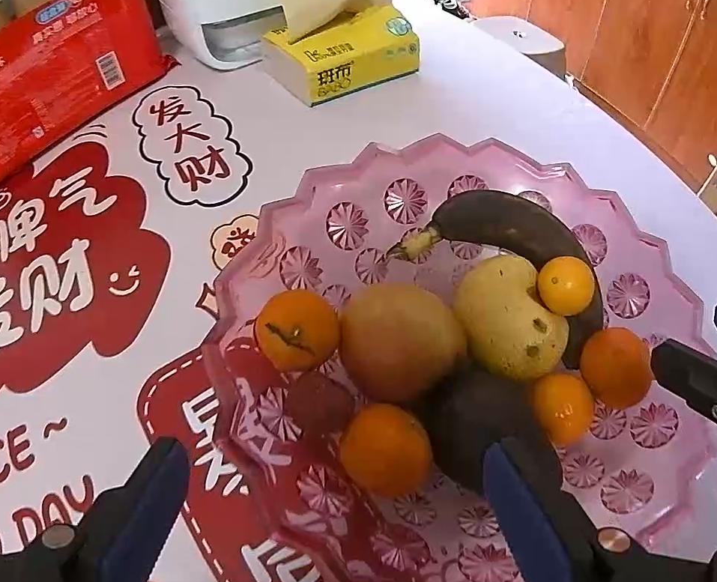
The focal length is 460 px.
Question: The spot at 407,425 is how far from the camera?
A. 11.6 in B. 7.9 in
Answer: B

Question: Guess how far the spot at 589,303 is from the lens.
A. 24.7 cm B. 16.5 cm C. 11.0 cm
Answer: A

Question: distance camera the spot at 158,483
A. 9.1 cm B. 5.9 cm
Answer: A

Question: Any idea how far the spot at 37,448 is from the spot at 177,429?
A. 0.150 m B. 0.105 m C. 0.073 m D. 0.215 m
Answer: B

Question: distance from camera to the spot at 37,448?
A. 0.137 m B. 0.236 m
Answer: B

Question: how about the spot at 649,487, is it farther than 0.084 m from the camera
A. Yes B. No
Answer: A

